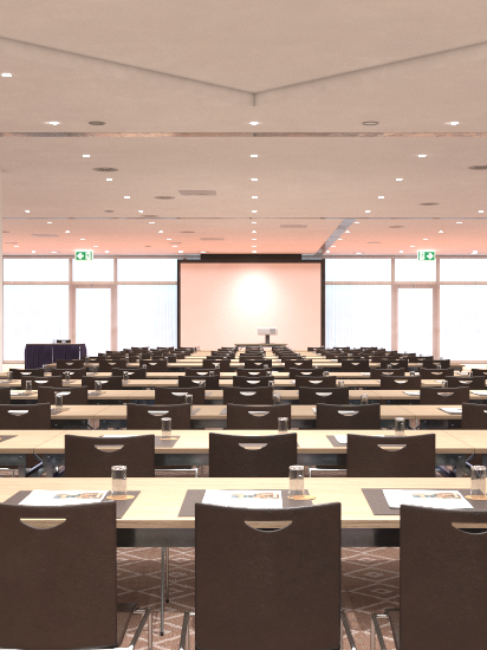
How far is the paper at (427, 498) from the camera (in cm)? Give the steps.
Edge pixels: (385, 498), (467, 500)
Real span ≈ 29.8 cm
Span in the image = √((467 - 385)² + (500 - 498)²) = 82 px
Focal length ≈ 1050 px
Depth = focal length × real span / span in the image = 1050 × 29.8 / 82 = 381.6 cm
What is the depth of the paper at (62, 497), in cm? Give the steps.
Edge pixels: (24, 497), (105, 497)
Real span ≈ 29.2 cm
Span in the image = 105 - 24 = 81 px
Depth = focal length × real span / span in the image = 1050 × 29.2 / 81 = 378.5 cm
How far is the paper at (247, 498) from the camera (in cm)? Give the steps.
Edge pixels: (202, 498), (282, 500)
Real span ≈ 28.9 cm
Span in the image = √((282 - 202)² + (500 - 498)²) = 80 px
Depth = focal length × real span / span in the image = 1050 × 28.9 / 80 = 379.3 cm
